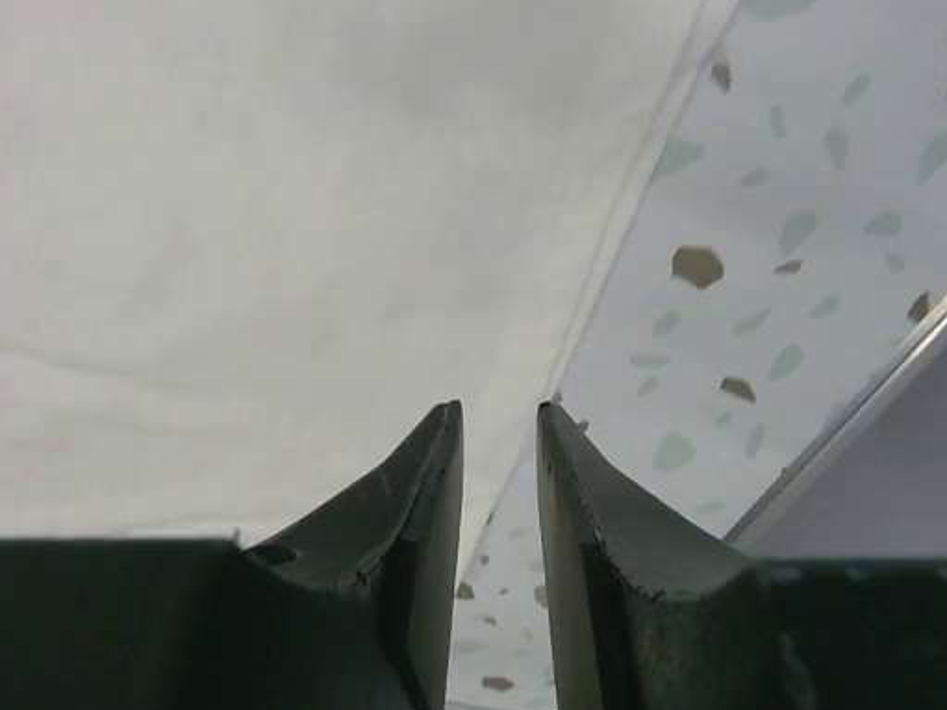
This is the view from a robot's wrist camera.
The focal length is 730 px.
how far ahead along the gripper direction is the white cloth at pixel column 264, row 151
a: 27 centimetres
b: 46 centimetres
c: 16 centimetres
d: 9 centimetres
d: 9 centimetres

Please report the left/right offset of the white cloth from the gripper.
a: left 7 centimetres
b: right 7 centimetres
a: left 7 centimetres

